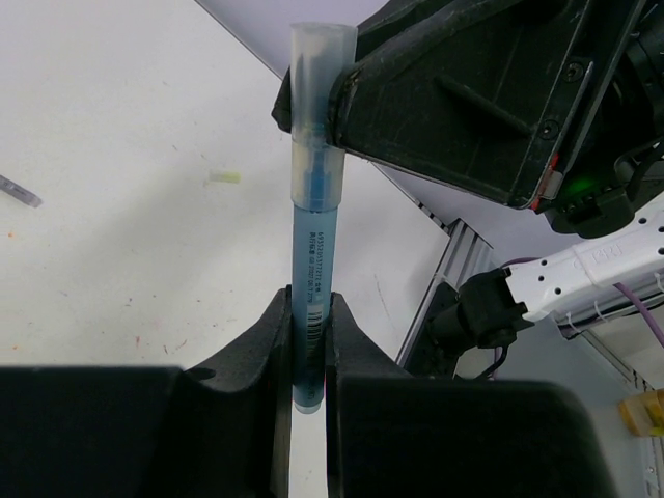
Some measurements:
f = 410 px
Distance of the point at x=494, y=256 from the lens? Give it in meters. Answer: 0.798
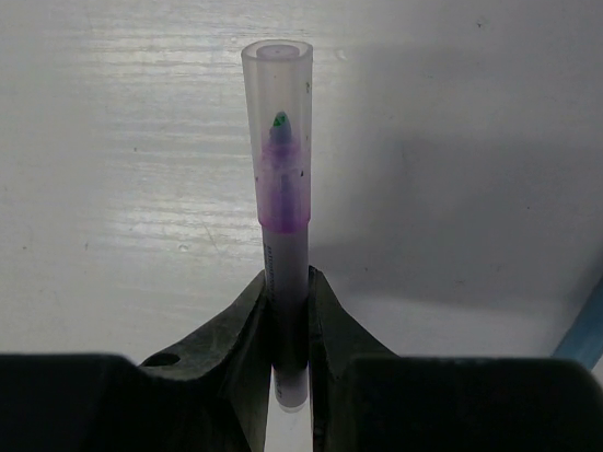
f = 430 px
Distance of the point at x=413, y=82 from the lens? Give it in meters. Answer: 0.127
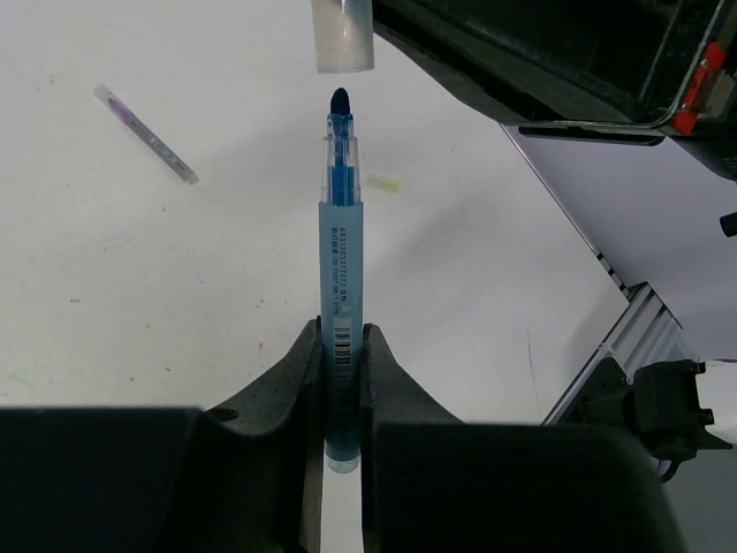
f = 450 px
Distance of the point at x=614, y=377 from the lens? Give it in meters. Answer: 0.580
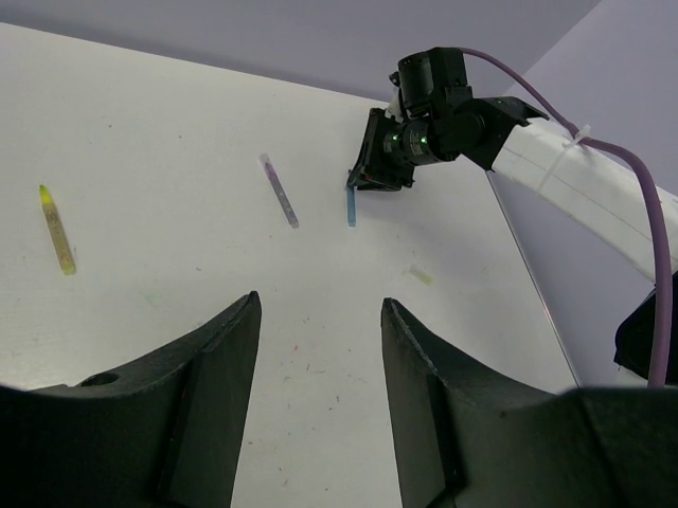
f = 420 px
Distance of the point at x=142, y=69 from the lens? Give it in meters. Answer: 0.574
